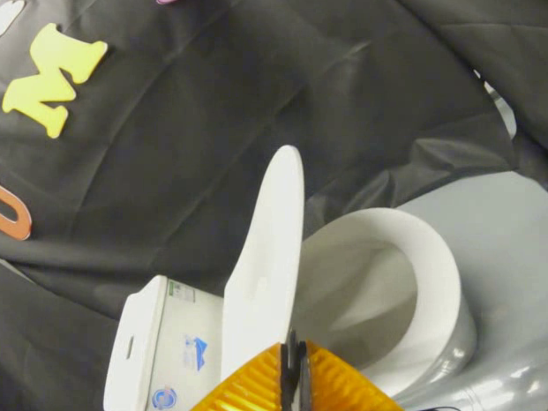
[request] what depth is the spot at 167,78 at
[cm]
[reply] 75.6 cm
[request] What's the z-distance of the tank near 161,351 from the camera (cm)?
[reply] 43.4 cm
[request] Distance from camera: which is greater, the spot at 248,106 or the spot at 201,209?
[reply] The spot at 201,209
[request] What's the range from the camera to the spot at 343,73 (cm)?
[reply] 77.4 cm
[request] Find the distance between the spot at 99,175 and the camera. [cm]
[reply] 91.9 cm
